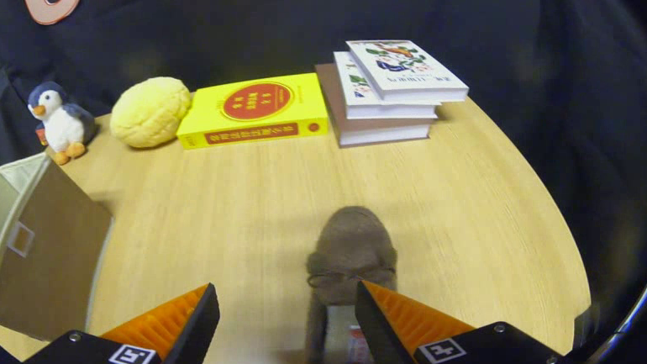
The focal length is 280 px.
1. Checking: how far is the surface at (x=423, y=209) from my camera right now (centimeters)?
34.9
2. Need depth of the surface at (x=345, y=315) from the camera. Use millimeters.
196
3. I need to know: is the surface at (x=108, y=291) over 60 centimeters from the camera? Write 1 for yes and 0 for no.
0
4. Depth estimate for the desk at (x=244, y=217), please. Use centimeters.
35.3
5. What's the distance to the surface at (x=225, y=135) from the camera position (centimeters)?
44.6
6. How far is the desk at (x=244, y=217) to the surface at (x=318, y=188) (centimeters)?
11.2
